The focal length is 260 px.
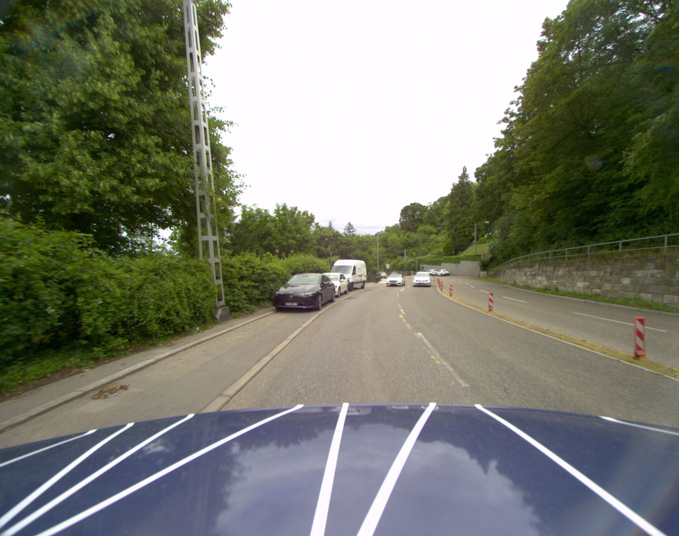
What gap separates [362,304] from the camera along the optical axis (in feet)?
43.0

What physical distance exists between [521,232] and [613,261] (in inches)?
582

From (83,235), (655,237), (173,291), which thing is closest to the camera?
(173,291)

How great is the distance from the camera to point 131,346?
5.21 m

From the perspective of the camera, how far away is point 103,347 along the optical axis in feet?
15.2

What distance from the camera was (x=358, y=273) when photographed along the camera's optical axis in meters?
21.5

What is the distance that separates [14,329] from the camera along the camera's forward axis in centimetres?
346

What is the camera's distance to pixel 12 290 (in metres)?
3.44

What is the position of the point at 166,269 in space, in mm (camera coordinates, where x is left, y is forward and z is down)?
(4020, 6126, 38)

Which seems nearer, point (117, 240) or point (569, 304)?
point (117, 240)

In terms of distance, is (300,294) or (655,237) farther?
(655,237)

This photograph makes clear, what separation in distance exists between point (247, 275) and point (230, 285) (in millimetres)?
1342

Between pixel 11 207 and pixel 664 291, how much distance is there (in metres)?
21.0

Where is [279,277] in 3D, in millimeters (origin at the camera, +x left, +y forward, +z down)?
(2948, 12741, 473)

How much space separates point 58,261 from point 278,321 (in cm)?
546

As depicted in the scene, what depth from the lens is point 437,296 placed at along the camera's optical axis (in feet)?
53.3

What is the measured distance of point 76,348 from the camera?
4.62m

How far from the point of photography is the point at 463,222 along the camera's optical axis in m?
71.6

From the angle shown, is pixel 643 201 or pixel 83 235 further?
pixel 643 201

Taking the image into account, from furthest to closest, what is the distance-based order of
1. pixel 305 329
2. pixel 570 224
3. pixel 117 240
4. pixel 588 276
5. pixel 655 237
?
pixel 570 224 > pixel 588 276 > pixel 655 237 > pixel 117 240 > pixel 305 329

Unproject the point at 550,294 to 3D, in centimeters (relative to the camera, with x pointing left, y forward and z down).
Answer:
(-1348, 1605, 170)

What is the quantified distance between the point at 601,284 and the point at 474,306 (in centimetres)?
689

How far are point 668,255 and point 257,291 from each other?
16.2 metres
